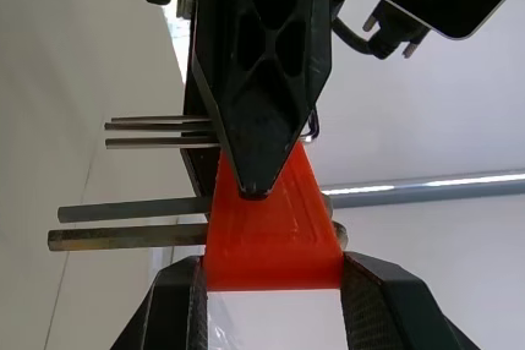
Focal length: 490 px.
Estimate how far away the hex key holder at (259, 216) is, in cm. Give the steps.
True size ≈ 2.4 cm
Edge pixels: (210, 218), (328, 215)
Size in pixels = sqrt((328 - 210)^2 + (218 - 215)^2) = 118 px
Depth = focal length * true size / size in pixels = 490 * 2.4 / 118 = 10.0 cm
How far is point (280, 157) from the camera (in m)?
0.100
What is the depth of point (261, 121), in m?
0.096
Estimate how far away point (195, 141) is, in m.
0.121
